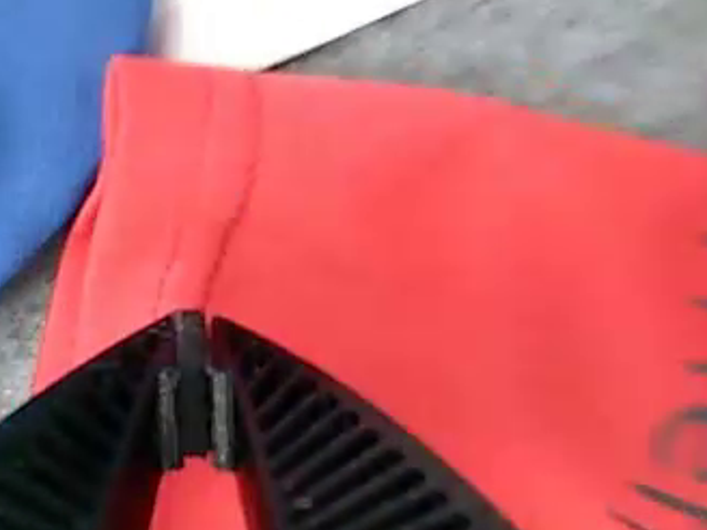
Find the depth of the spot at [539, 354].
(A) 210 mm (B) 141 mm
B
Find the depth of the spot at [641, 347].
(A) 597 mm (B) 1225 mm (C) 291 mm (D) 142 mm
D
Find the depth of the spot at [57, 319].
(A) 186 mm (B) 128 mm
B
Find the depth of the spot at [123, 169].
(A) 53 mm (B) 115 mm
B
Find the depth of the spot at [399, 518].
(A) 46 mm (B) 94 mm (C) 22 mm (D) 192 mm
B
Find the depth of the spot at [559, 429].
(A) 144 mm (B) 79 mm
A
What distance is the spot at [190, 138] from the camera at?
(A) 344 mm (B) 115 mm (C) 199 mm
B
